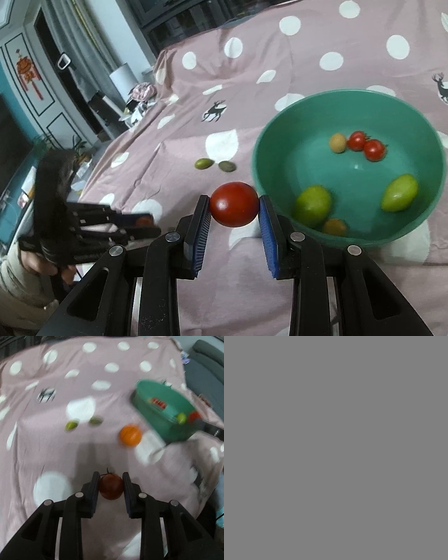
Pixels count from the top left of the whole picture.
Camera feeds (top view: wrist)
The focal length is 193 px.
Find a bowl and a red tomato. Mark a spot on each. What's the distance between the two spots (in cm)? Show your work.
Bowl: pixel (267, 137), depth: about 22.3 cm
Red tomato: pixel (234, 208), depth: about 10.7 cm
Offset across the image: about 6.2 cm
Depth offset = 22.3 - 10.7 = 11.6 cm
Distance = sqrt(offset across the image^2 + depth offset^2) = sqrt(6.2^2 + 11.6^2) = 13.2 cm
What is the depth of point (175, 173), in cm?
36.7
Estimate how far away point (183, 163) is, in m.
0.38
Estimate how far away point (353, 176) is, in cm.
21.2
